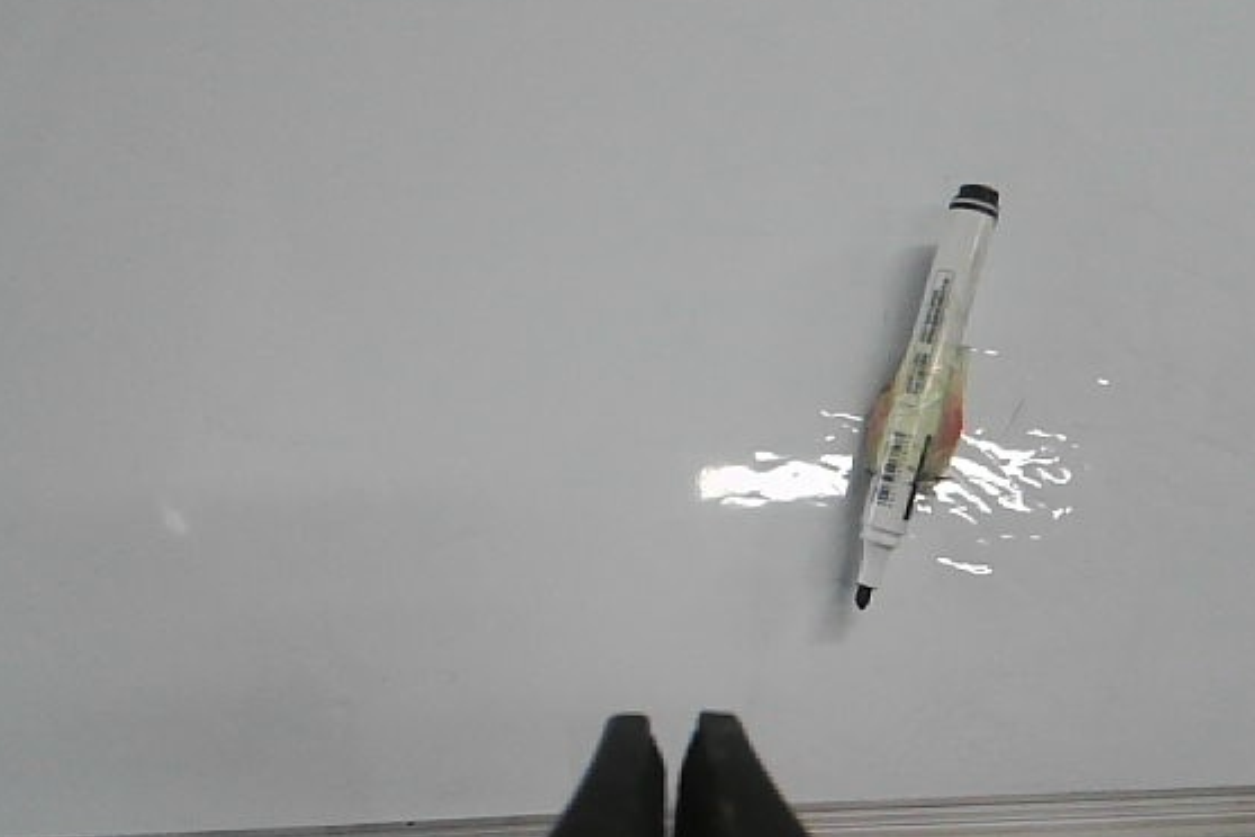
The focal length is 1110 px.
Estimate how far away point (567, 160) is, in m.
0.364
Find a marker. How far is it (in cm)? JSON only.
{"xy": [918, 390], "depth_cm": 34.1}
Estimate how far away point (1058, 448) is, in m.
0.369
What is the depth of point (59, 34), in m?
0.358
